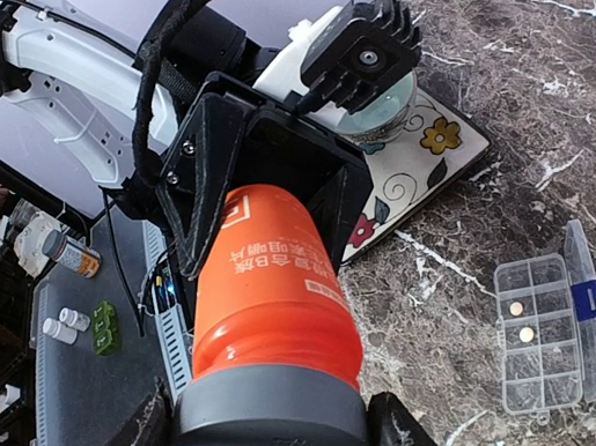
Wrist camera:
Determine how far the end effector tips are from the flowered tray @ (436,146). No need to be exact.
Distance from the claw tips to the flowered tray is estimated at 38cm.
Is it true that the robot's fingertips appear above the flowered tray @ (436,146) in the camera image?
No.
